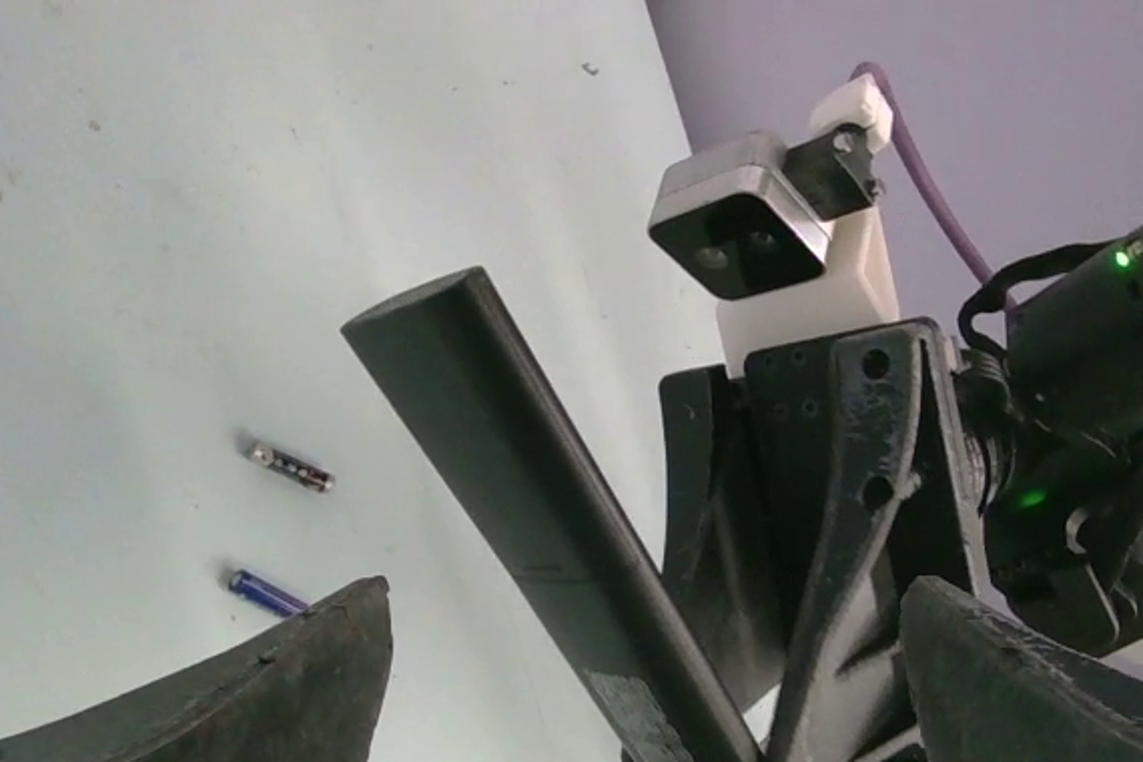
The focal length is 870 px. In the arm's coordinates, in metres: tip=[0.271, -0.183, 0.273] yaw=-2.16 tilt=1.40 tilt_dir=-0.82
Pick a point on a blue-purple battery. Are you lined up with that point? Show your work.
Blue-purple battery: at (249, 586)
Going straight down, the gripper lands at: (28, 727)
Offset right in the image ≈ 0.066 m
Offset up in the image ≈ 0.066 m
Image right, in the arm's axes = (cos(yaw), sin(yaw)) = (cos(-2.16), sin(-2.16)) = (-0.556, -0.831)
Image up, in the arm's axes = (-sin(yaw), cos(yaw)) = (0.831, -0.556)
Move = offset right × image right + offset up × image up = 0.066 × (-0.556, -0.831) + 0.066 × (0.831, -0.556) = (0.018, -0.092) m
Target = tip + move = (0.271, -0.183) + (0.018, -0.092) = (0.289, -0.275) m
Distance to move = √(0.018² + (-0.092)²) = 0.094 m
Lined up (within 0.02 m)? 0.094 ≥ 0.02, so no
